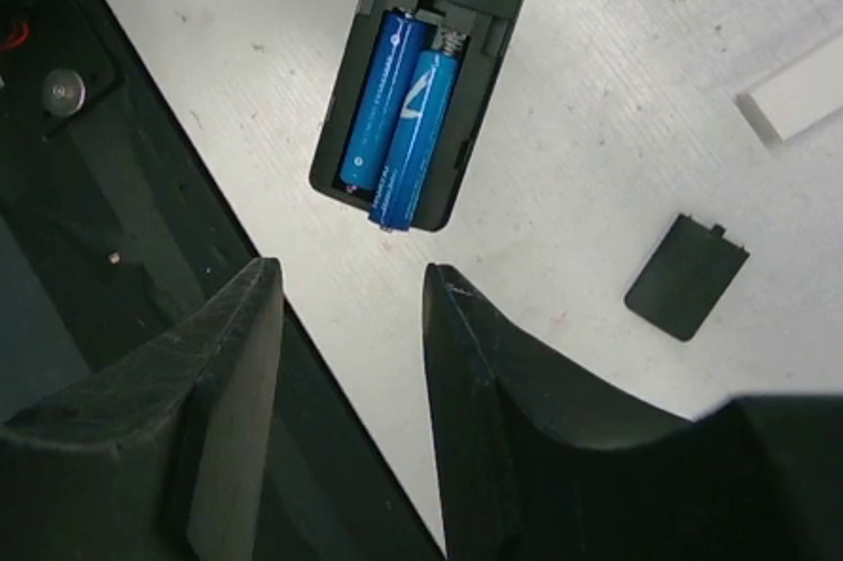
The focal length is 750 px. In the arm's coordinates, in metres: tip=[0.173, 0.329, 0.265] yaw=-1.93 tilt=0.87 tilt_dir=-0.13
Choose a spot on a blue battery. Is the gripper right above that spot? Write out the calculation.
Blue battery: pixel (402, 35)
Where the gripper would land: (479, 203)
Gap right in the picture ~ 0.004 m
Gap up in the picture ~ 0.052 m
Picture right, in the arm's axes = (cos(yaw), sin(yaw)) = (cos(-1.93), sin(-1.93)) = (-0.352, -0.936)
Picture up, in the arm's axes = (-sin(yaw), cos(yaw)) = (0.936, -0.352)
Move = gap right * picture right + gap up * picture up = 0.004 * (-0.352, -0.936) + 0.052 * (0.936, -0.352) = (0.047, -0.022) m
Target = tip + move = (0.173, 0.329) + (0.047, -0.022) = (0.220, 0.307) m
Distance to move = sqrt(0.047**2 + (-0.022)**2) = 0.052 m
Lined up (within 0.02 m)? 0.052 >= 0.02, so no
